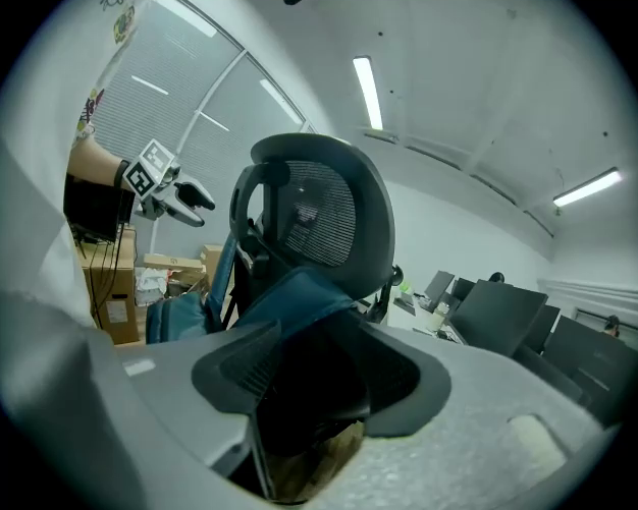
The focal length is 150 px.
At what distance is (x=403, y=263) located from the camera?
254.5 centimetres

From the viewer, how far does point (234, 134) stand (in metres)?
1.107

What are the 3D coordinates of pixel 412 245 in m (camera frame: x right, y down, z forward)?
(1.642, -0.152, 2.470)

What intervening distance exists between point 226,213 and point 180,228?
487 millimetres

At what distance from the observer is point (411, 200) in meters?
2.445

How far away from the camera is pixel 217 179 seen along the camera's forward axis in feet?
3.991

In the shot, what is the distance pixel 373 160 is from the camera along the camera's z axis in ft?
8.795

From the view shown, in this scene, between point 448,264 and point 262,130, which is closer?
point 262,130

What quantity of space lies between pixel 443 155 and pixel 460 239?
1.635 m

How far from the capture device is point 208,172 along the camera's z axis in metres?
1.116

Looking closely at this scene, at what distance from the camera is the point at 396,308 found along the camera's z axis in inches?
41.88

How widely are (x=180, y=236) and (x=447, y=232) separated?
12.130 ft

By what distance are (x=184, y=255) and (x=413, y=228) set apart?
3.274 metres

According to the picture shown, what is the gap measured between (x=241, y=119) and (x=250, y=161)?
431mm

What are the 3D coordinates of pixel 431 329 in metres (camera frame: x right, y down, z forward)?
(0.734, 0.493, 0.826)

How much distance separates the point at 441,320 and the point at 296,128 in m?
2.388

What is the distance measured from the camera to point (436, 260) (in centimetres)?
228.7

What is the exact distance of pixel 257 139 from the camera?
1299mm

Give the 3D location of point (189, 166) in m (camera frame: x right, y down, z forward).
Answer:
(-1.103, -0.739, 0.953)
